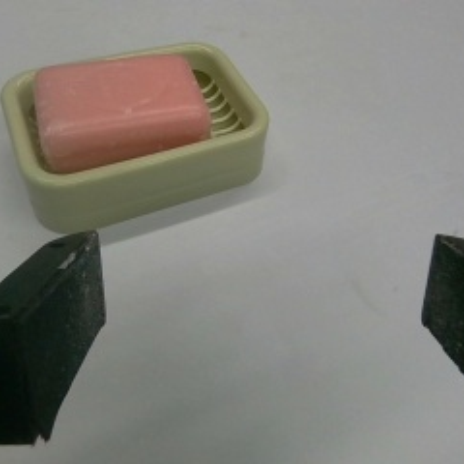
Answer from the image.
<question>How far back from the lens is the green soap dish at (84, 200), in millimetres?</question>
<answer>roughly 185 millimetres</answer>
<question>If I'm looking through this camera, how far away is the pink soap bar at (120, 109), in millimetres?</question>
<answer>roughly 187 millimetres</answer>
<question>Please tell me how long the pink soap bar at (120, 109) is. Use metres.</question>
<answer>roughly 0.075 metres</answer>
